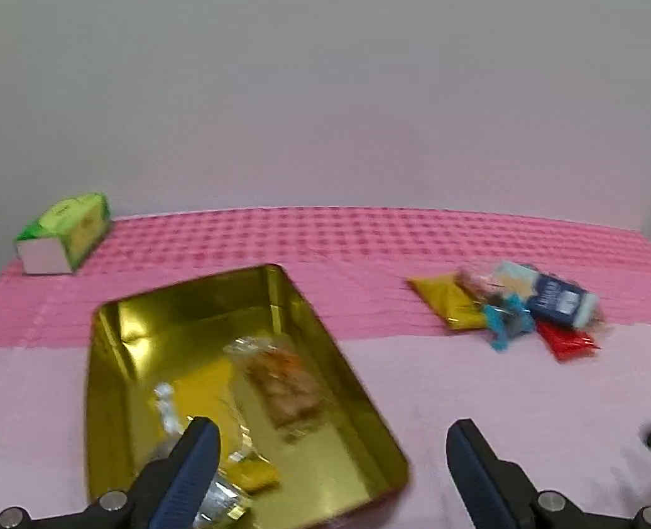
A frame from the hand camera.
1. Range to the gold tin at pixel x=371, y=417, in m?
roughly 0.221 m
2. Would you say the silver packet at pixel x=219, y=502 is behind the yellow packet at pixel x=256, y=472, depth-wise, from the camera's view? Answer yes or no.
no
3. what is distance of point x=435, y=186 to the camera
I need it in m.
roughly 0.593 m
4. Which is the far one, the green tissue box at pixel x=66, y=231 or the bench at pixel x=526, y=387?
the green tissue box
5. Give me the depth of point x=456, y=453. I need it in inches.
roughly 3.7 in
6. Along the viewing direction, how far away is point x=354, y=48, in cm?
roughly 47.9 cm
